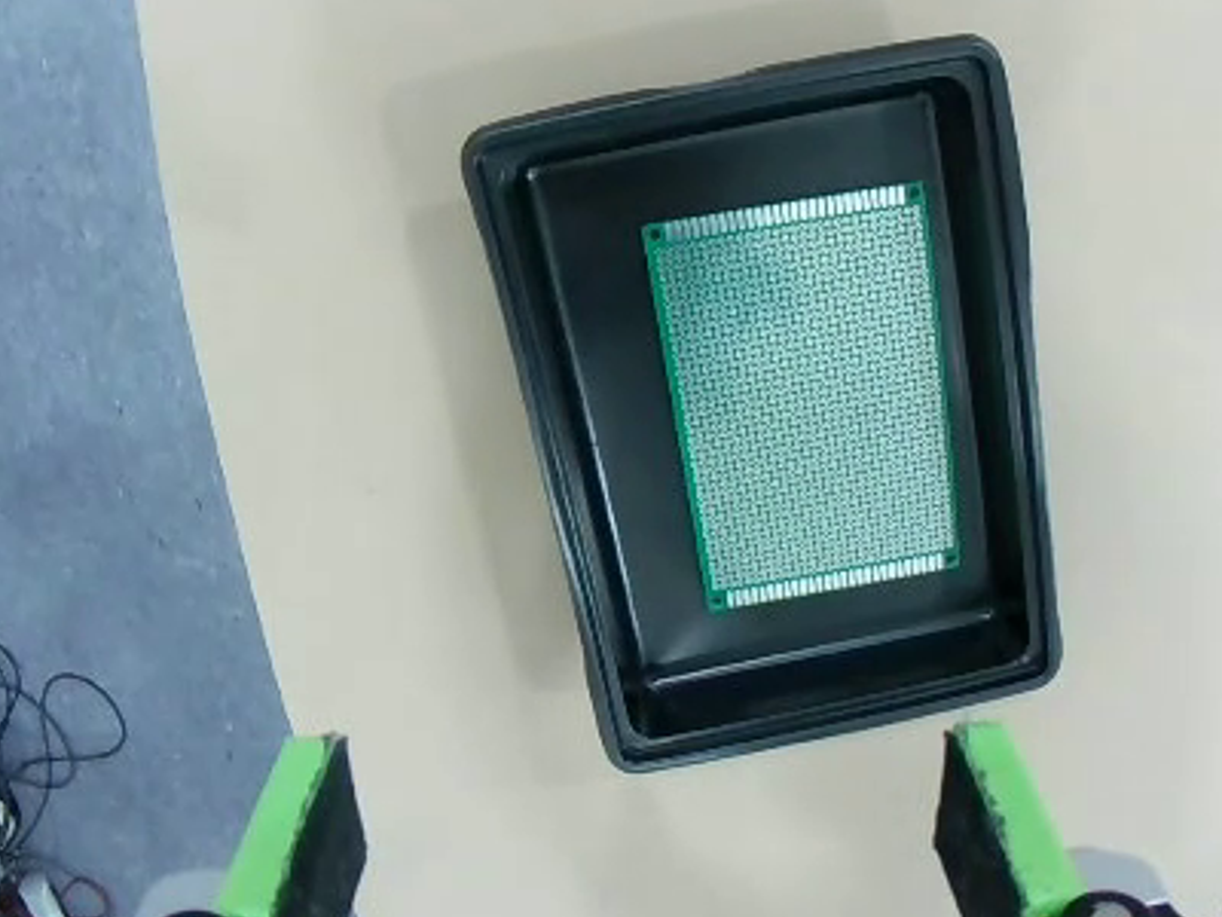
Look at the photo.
- Would a 21 centimetres slot accommodate the black tray seen at (x=691, y=677) widthwise?
- yes
- The green board seen at (x=792, y=307): how wide? A rough figure will do. Spell it out.
- eight centimetres
- What's the depth to the green board seen at (x=792, y=307)? A rough figure will do. Spell it out.
- thirty centimetres
- What's the z-distance of the black tray seen at (x=691, y=677) from the camera? A rough figure will do. Spell it out.
- thirty-four centimetres
